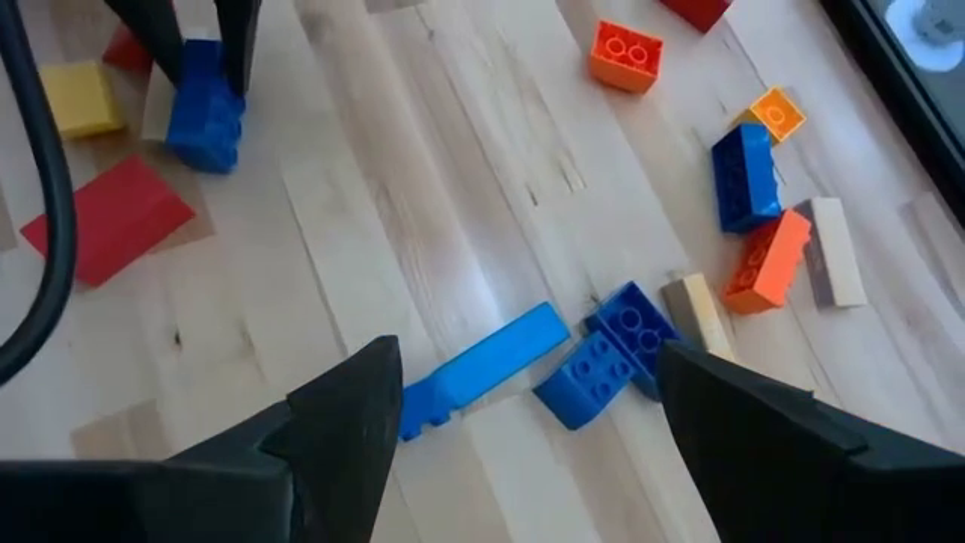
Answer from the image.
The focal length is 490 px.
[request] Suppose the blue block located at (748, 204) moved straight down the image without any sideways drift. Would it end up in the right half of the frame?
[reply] yes
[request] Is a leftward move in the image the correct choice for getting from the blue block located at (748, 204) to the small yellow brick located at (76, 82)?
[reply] yes
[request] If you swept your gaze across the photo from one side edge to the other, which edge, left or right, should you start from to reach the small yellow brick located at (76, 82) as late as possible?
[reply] right
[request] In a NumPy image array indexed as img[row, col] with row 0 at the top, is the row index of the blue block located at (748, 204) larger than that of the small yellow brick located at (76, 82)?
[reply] yes
